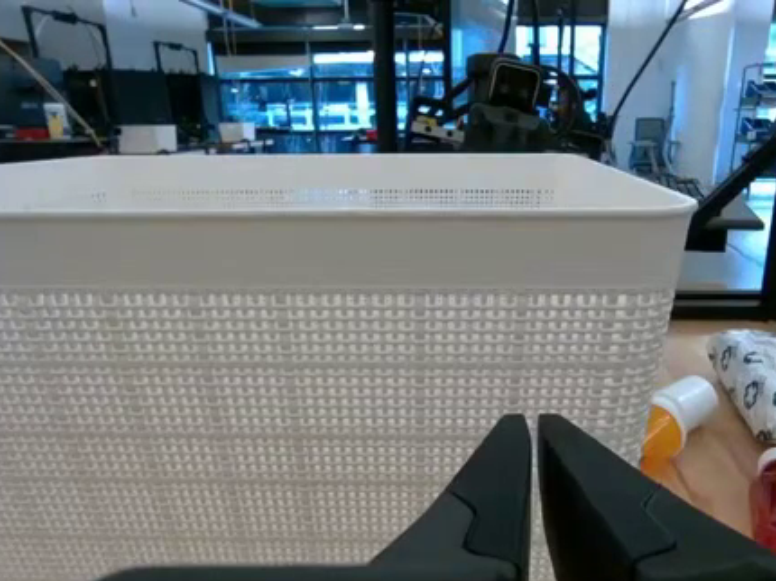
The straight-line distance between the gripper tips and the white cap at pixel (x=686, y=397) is 15.5 in.
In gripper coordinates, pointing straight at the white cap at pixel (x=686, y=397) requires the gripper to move down.
